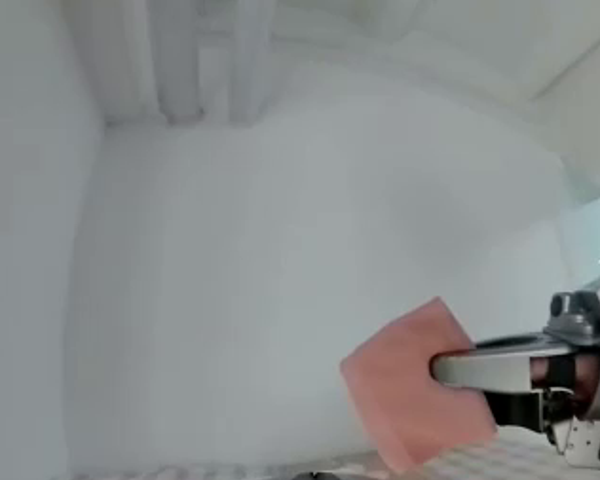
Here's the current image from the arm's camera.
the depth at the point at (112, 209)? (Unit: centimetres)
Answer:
83.9
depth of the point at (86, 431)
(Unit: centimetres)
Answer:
54.0
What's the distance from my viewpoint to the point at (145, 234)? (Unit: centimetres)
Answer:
82.5
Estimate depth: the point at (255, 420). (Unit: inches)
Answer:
25.6
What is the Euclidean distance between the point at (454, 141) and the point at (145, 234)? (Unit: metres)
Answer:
1.475
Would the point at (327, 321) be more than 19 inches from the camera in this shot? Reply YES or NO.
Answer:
YES
